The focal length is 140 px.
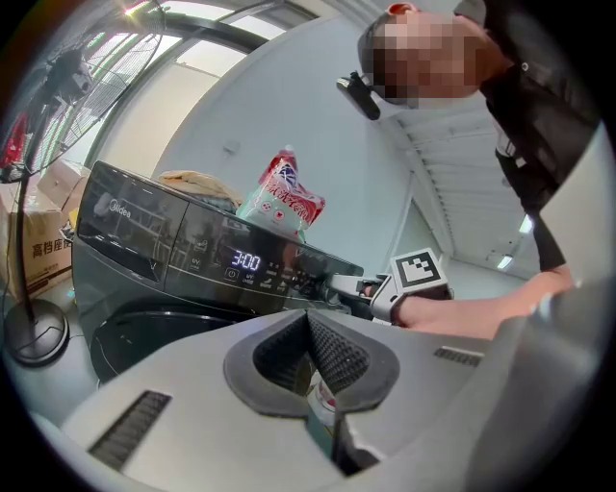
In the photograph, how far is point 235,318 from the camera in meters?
0.191

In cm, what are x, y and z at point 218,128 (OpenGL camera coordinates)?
(-55.1, 72.5, -68.7)

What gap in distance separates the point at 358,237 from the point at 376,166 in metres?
0.797

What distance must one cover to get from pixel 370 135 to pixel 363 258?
1.317 metres

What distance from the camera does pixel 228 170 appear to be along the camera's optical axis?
781 mm

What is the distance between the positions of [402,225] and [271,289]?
2.042m

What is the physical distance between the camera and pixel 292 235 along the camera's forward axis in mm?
325

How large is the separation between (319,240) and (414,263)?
100.7cm

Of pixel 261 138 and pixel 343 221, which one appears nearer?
pixel 261 138

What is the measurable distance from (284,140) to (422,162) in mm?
2070

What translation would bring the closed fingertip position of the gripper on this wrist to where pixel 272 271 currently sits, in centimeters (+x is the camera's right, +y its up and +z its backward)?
(-6.0, 0.9, -11.0)

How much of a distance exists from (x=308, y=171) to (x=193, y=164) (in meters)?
0.774

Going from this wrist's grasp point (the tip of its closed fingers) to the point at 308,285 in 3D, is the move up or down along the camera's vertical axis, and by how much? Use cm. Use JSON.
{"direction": "down", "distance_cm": 2.5}

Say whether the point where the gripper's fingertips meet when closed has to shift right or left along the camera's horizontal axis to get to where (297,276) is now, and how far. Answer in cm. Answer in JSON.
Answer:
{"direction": "left", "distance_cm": 2.3}

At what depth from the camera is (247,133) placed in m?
0.775

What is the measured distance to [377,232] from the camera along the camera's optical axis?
152.8 cm

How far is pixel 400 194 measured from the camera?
1644 millimetres

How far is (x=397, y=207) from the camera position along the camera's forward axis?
1.656m

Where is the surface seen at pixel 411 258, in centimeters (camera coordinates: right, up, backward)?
(15.5, -2.2, -18.8)

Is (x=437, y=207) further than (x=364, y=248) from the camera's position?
Yes

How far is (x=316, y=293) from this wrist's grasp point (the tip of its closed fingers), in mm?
164

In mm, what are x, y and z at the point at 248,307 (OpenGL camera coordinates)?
(-91, -103, -210)

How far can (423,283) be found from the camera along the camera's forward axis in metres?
0.155

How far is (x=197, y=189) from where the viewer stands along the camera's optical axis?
299 mm

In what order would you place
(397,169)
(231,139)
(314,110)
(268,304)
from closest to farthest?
1. (268,304)
2. (231,139)
3. (314,110)
4. (397,169)

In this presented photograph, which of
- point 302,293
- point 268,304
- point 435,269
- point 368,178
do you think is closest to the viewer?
point 435,269

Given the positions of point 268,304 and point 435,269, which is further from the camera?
point 268,304
